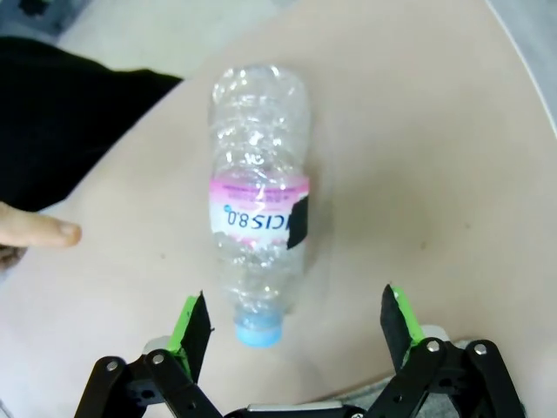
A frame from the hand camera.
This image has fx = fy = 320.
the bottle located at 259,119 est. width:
5.3 centimetres
